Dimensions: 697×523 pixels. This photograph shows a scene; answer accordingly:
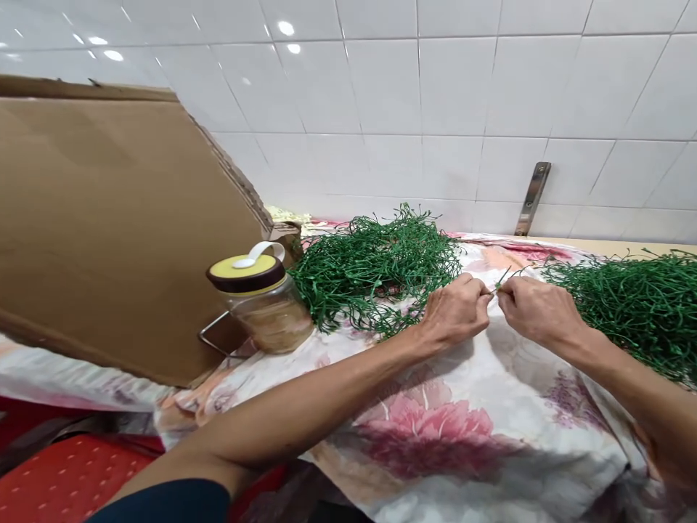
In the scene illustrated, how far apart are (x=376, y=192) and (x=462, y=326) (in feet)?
1.914

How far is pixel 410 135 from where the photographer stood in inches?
21.29

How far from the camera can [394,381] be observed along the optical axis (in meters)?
0.304

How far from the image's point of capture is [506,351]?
0.280m

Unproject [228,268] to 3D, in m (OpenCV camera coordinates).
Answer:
(-0.114, 0.010, 0.315)

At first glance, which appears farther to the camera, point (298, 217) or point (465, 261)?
point (298, 217)

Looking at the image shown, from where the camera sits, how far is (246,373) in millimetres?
386

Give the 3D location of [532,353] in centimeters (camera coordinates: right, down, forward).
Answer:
(24.7, 17.5, 26.2)

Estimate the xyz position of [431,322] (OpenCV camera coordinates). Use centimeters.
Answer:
(9.8, 9.8, 27.1)

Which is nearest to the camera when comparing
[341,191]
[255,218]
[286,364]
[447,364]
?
[447,364]

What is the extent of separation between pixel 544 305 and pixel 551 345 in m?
0.056

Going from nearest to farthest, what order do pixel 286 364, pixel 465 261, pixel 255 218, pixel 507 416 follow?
pixel 507 416
pixel 286 364
pixel 255 218
pixel 465 261

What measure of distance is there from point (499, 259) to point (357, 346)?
379 millimetres

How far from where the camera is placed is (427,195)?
0.633 meters

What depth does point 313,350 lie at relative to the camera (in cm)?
39.2

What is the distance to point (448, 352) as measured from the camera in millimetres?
309

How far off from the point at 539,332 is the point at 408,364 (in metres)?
0.154

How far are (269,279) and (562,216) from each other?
71.1cm

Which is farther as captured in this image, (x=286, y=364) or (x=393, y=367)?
(x=286, y=364)

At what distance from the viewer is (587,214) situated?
1.492ft

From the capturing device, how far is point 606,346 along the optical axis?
0.165 m

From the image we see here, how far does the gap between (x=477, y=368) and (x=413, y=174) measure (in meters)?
0.597

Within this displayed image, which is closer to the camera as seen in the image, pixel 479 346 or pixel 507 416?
pixel 507 416
